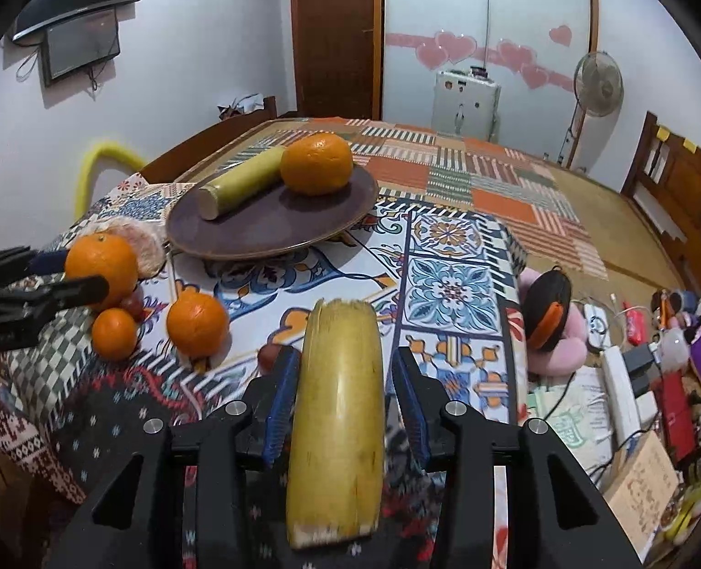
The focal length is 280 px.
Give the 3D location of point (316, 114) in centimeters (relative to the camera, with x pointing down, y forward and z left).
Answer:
(-170.3, 246.4, 32.8)

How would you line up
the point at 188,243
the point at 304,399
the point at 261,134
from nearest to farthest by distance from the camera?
1. the point at 304,399
2. the point at 188,243
3. the point at 261,134

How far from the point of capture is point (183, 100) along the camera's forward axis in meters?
1.214

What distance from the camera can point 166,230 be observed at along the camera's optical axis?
19.9cm

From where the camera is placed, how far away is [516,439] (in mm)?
63

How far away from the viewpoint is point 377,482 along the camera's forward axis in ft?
0.262

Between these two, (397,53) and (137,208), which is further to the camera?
(397,53)

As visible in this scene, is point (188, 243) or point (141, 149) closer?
point (188, 243)

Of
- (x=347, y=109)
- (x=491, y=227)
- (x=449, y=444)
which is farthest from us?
(x=347, y=109)

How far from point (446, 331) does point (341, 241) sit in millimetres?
109

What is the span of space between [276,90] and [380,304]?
2.808 meters

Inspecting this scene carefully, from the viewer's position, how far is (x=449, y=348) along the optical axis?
15.4 cm

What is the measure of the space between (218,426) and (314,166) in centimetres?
21.0

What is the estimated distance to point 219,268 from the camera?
0.662 ft

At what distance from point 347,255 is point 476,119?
1612 millimetres

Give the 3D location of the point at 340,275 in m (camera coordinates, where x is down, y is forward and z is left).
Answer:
(-0.006, 0.198, 0.007)

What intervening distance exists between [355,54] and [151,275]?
2681mm

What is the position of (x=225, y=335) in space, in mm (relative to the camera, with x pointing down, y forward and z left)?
(28, 145, 70)

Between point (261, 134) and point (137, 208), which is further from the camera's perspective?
point (261, 134)

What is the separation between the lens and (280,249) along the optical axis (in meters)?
0.174

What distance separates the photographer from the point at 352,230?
234 millimetres

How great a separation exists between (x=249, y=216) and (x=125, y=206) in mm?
255

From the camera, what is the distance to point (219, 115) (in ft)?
5.176
